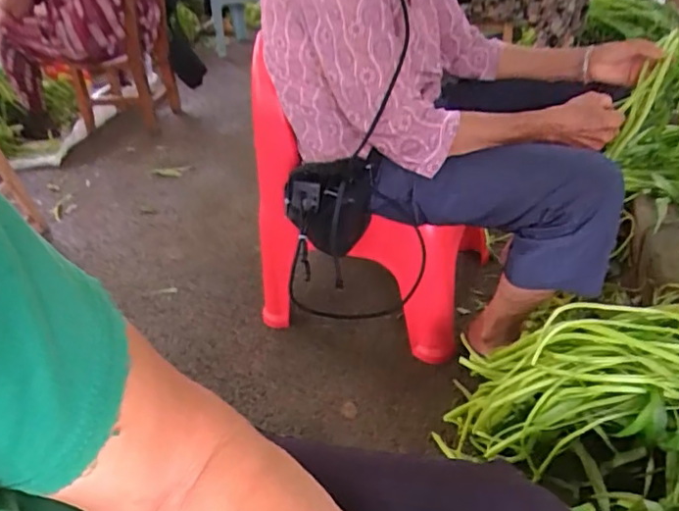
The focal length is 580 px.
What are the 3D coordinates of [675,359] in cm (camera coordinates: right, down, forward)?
(43.8, 13.6, 75.3)

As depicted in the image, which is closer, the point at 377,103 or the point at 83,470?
the point at 83,470

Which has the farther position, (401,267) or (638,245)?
(638,245)

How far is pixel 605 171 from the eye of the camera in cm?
73.1

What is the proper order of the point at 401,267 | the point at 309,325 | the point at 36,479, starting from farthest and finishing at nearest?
the point at 309,325 → the point at 401,267 → the point at 36,479

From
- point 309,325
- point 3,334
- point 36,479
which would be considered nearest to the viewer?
point 3,334

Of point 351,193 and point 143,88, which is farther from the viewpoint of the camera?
point 143,88

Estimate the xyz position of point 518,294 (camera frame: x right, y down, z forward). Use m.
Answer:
(0.282, 0.062, 0.909)

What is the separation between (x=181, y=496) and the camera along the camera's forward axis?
0.903 ft

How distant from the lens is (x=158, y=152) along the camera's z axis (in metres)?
2.16

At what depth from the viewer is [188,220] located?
1.71 metres

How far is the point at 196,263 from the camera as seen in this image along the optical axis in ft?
5.02

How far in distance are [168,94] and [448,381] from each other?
192.0 cm

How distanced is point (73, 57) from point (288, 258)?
1.47m

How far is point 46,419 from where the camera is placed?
0.23 meters

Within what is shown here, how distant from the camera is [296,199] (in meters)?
0.99

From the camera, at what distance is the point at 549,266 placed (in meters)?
0.84

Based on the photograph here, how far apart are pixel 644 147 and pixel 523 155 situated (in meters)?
0.70

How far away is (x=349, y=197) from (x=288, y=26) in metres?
0.28

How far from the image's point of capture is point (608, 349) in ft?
2.55

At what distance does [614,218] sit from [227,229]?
1.12 meters

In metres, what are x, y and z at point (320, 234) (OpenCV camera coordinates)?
(-0.032, -0.034, 0.982)

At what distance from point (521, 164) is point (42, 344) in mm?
705
